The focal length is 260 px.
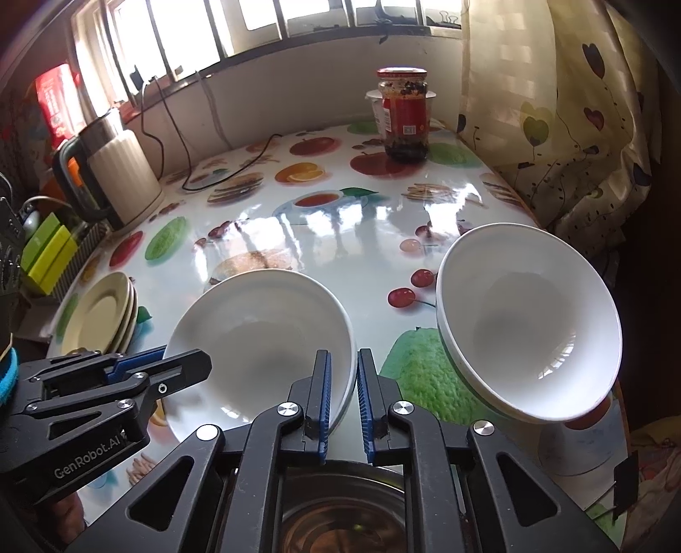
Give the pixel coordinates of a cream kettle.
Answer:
(119, 175)

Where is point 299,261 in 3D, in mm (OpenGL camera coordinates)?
(-37, 25, -238)

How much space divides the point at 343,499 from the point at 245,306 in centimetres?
12.7

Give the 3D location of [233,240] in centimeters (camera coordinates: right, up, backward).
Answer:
(-12.1, 5.5, -27.6)

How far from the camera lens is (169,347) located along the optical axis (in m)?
0.130

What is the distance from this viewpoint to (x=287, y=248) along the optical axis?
0.251 metres

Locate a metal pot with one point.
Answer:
(340,519)

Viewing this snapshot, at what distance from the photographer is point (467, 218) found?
0.780ft

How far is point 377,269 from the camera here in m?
0.217

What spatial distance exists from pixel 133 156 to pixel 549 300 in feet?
1.972

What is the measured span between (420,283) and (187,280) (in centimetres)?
23.5

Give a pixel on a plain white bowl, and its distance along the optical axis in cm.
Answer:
(264,332), 15.7 cm

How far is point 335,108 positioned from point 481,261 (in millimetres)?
507

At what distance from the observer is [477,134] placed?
0.375 metres

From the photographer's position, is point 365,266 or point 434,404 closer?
point 434,404

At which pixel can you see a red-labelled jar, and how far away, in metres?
(404,115), 0.274 metres

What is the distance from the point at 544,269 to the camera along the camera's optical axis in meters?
0.120

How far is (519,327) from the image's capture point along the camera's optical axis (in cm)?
12.6

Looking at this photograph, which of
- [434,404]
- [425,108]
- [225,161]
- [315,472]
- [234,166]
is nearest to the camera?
[315,472]

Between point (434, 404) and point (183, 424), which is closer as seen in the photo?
point (183, 424)

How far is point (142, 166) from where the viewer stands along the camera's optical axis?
35.4cm
